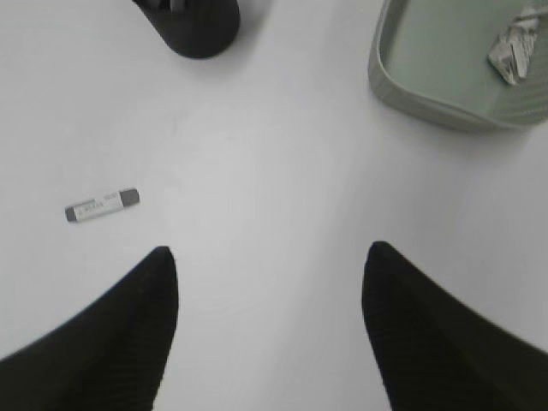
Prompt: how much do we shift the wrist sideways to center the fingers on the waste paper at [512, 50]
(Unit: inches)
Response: right: 8.5

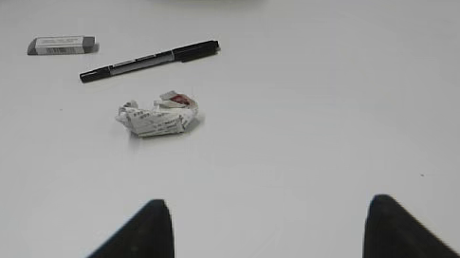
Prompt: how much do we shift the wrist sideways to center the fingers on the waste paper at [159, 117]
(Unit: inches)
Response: left: 3.6

